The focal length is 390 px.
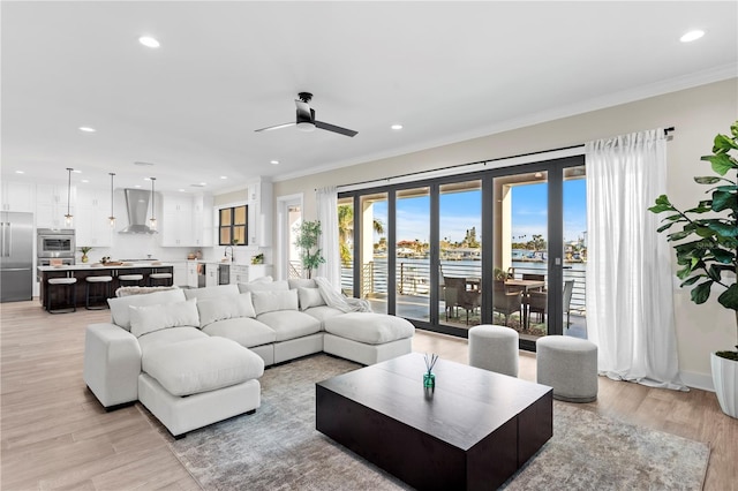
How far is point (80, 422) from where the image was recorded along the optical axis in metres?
2.86

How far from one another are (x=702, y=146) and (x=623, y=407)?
239cm

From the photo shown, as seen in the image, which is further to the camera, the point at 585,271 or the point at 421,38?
the point at 585,271

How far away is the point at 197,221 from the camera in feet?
36.6

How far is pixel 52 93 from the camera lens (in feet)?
12.7

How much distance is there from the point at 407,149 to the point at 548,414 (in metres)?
4.36

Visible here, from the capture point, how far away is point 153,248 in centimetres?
1103

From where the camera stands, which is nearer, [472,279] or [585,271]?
[585,271]

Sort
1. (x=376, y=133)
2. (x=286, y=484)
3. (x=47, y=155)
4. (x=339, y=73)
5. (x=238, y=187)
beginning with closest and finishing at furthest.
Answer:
(x=286, y=484)
(x=339, y=73)
(x=376, y=133)
(x=47, y=155)
(x=238, y=187)

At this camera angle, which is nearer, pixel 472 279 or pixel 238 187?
pixel 472 279

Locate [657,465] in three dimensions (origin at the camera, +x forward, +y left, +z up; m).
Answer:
(2.31, -1.71, -1.30)

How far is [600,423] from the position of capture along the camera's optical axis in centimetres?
284

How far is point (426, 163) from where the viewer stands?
19.0 ft

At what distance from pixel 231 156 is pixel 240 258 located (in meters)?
3.70

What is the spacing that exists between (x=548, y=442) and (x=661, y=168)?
273 cm

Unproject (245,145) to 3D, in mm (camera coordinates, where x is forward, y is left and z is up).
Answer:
(5926, 1877, 1511)

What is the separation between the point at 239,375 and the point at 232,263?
6971 mm

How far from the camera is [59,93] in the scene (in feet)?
12.7

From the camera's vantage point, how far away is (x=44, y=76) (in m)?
3.47

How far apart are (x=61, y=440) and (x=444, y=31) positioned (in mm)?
3814

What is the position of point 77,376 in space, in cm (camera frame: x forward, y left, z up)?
(384, 286, -129)

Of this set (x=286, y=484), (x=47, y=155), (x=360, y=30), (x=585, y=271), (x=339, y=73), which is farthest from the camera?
(x=47, y=155)

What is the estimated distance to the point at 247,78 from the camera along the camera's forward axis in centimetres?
352
